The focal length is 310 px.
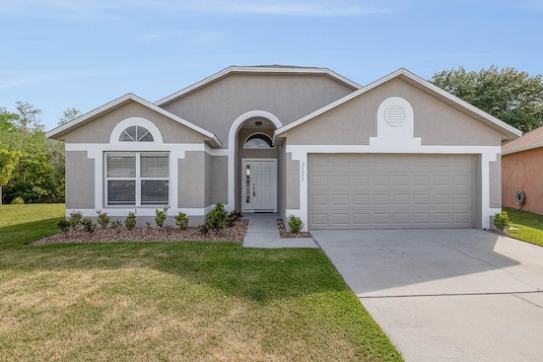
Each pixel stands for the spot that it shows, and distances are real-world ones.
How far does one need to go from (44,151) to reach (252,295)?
108 ft

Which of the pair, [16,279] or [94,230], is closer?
[16,279]

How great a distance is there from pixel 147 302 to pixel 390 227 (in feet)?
27.1

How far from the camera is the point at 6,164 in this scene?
22000mm

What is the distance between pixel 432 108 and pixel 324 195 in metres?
4.46

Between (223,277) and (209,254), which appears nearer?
(223,277)

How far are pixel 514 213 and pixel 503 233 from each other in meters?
6.57

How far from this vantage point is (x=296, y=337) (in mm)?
3399

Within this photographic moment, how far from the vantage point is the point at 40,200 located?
24585mm

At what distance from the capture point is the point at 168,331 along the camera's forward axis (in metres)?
3.57

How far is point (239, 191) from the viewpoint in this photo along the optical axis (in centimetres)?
1495

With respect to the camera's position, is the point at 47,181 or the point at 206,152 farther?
the point at 47,181

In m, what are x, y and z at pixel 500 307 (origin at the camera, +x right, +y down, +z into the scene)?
(3.14, 1.74, 4.27)

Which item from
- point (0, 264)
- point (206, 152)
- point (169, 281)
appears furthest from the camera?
point (206, 152)

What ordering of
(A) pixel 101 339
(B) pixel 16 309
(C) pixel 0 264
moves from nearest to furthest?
(A) pixel 101 339 → (B) pixel 16 309 → (C) pixel 0 264

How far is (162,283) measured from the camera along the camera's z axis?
17.0 ft

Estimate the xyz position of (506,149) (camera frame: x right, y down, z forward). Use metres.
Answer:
(12.47, -1.67, 16.65)

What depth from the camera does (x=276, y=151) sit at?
15.2 metres

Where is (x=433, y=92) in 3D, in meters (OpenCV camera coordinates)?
(5.12, -2.81, 9.95)

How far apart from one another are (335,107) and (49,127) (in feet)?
143

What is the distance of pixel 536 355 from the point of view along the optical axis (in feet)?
10.2

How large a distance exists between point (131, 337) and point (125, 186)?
8.06m

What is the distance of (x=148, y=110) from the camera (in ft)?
34.4
